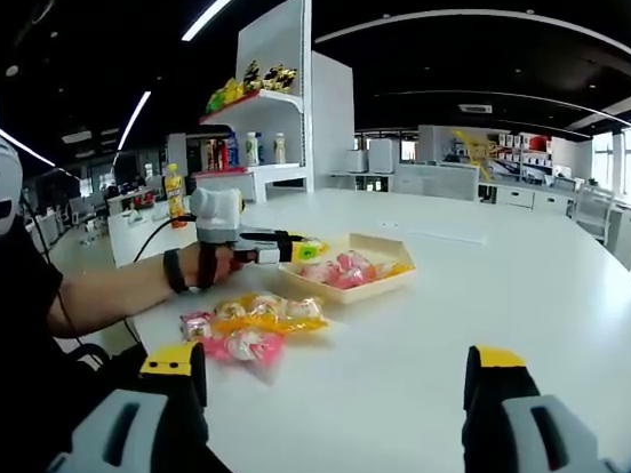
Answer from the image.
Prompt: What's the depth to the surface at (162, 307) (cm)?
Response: ~29.6 cm

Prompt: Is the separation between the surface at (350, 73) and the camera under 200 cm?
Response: no

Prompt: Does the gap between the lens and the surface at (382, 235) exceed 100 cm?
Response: no

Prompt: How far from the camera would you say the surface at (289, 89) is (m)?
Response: ~1.154 m

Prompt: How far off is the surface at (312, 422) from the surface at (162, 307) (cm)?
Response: ~27.2 cm

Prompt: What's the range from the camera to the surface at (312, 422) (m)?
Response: ~0.145 m

